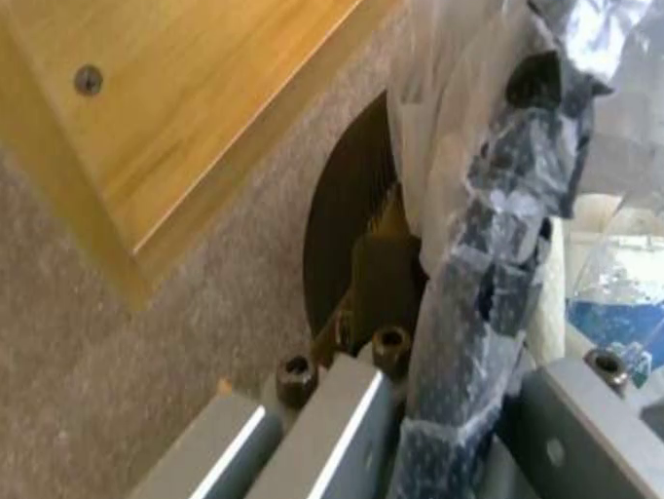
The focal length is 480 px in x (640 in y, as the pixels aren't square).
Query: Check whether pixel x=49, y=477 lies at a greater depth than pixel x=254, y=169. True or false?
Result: False
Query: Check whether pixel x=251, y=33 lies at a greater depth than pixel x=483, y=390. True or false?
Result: True
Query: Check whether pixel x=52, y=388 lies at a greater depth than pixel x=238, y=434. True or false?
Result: True
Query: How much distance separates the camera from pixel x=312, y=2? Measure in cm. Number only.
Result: 31.5
